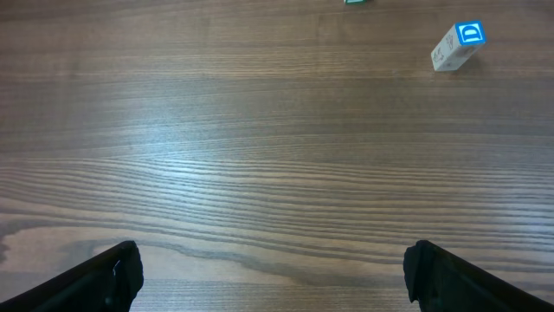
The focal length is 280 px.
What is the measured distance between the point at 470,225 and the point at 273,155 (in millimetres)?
256

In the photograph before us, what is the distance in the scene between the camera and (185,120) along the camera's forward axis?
0.391m

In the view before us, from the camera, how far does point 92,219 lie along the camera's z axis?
0.373 m

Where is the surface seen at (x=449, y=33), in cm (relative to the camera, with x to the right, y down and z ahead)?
(20.6, -14.8, 33.4)

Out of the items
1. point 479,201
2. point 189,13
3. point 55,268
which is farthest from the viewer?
point 189,13

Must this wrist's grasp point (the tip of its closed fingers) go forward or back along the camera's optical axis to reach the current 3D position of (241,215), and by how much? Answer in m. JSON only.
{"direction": "forward", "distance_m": 0.263}

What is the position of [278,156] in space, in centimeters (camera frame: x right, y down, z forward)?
(0.0, 0.0, 37.1)

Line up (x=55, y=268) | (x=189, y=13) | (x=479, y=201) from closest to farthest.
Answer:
1. (x=479, y=201)
2. (x=55, y=268)
3. (x=189, y=13)

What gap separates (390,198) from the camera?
0.349 metres

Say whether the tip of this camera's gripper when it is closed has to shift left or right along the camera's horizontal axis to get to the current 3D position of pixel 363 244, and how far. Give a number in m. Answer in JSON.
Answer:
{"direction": "right", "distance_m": 0.104}

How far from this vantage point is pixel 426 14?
39.9cm

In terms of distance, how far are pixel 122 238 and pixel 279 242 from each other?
0.674ft

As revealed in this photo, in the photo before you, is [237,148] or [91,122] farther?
[91,122]

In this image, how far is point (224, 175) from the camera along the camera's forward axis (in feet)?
1.217

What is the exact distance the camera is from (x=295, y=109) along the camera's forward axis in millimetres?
382

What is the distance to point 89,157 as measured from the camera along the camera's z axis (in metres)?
0.391

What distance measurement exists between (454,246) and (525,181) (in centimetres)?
12.1

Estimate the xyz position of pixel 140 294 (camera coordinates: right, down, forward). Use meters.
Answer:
(-0.172, 0.172, 0.348)

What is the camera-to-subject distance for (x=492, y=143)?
35.4 centimetres

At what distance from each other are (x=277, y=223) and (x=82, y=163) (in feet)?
0.937

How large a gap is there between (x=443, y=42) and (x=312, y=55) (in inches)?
6.57

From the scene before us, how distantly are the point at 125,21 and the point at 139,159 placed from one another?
0.745 feet

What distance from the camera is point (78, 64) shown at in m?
0.425

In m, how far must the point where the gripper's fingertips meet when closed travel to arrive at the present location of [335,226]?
0.267

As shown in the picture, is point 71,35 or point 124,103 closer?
point 124,103

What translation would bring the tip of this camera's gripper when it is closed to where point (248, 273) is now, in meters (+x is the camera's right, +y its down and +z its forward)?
(-0.036, 0.109, 0.248)

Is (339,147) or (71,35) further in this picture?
(71,35)
